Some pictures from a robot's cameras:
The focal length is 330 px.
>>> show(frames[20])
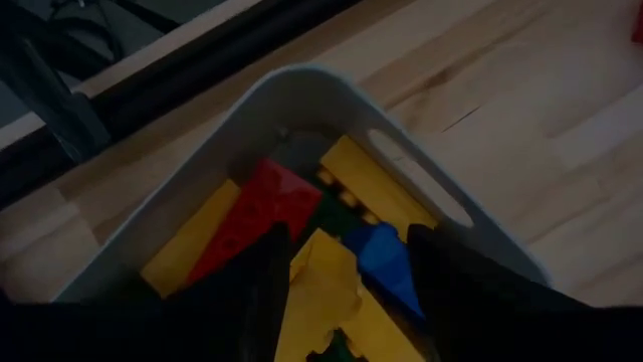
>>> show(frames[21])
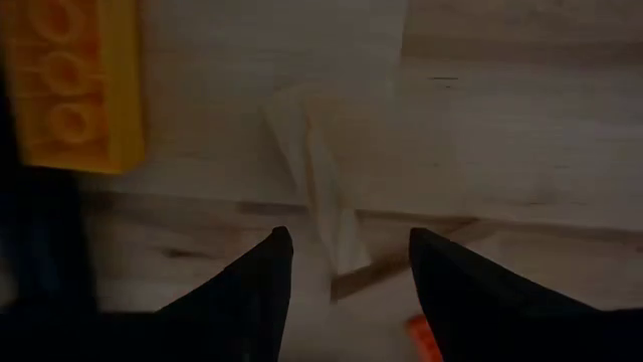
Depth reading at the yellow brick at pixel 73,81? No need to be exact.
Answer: It's roughly 107 mm from the lens.
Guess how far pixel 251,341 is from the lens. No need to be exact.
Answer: Looks like 64 mm.
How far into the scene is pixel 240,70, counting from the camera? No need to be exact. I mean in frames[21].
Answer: Close to 127 mm.
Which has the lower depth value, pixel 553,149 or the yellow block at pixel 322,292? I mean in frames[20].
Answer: The yellow block at pixel 322,292 is the nearer one.
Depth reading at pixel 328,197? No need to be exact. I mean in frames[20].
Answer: Pixel 328,197 sits about 155 mm away.
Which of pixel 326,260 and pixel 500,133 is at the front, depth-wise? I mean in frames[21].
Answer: Pixel 500,133 is the nearer one.
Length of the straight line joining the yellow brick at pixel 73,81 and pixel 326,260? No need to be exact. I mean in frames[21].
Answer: About 121 mm.
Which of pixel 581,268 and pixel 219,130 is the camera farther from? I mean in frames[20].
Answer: Pixel 581,268 is the farther one.
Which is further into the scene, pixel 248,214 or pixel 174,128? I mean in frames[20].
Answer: Pixel 174,128 is the farther one.
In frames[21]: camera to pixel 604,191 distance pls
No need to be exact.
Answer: I'd estimate 145 mm.
